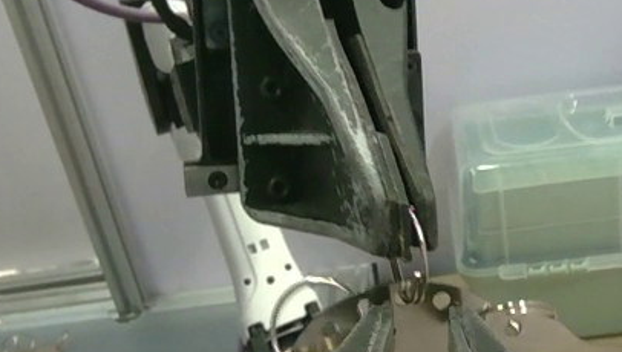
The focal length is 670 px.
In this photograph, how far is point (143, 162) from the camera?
831 millimetres

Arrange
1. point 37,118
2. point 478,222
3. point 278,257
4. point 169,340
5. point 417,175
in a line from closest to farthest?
point 417,175 < point 278,257 < point 478,222 < point 169,340 < point 37,118

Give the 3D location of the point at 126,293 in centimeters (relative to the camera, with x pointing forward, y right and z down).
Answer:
(87.5, -22.2, 14.5)

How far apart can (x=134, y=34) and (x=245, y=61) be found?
1.268 feet

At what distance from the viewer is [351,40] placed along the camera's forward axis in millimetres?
181

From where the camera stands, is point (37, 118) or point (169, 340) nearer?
point (169, 340)

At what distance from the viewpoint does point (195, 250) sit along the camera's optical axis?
0.877 meters

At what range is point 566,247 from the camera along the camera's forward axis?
1.985 feet

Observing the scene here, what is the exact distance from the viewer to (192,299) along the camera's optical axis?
2.905 feet

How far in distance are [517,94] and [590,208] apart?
0.693 feet

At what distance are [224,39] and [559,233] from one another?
483 millimetres

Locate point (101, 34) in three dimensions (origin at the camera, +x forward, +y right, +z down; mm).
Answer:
(765, -220, -153)

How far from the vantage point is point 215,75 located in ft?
0.707

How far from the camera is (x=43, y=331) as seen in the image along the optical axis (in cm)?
88.7

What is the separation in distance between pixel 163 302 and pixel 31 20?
369 millimetres

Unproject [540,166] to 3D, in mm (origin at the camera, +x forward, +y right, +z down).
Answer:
(581, 208, -9)

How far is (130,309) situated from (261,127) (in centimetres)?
73.1

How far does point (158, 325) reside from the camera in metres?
0.850

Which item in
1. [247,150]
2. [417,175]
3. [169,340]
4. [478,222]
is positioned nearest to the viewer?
[417,175]

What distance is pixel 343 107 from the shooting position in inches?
6.16

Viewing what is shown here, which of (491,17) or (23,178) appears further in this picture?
(23,178)

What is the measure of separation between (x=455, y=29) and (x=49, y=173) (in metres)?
0.542

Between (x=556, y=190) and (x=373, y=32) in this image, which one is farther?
(x=556, y=190)
